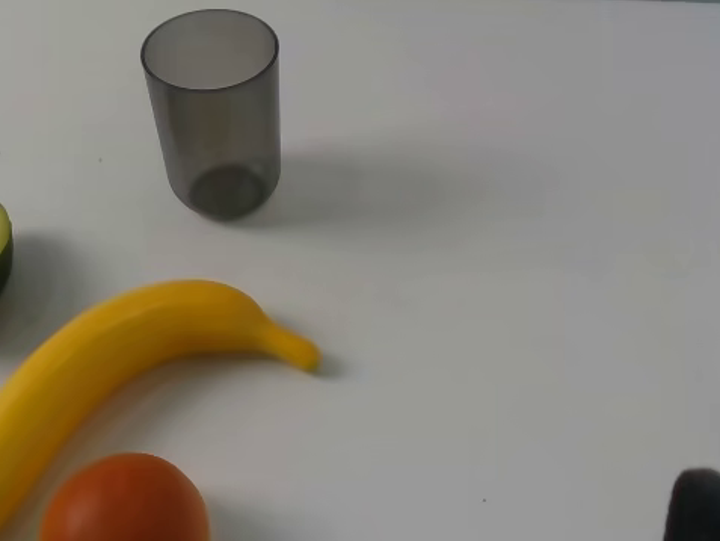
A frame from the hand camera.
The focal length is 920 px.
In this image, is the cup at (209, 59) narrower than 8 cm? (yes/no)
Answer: Yes.
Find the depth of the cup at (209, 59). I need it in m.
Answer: Approx. 0.474 m.
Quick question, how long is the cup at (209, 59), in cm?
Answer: Approx. 10.6 cm.
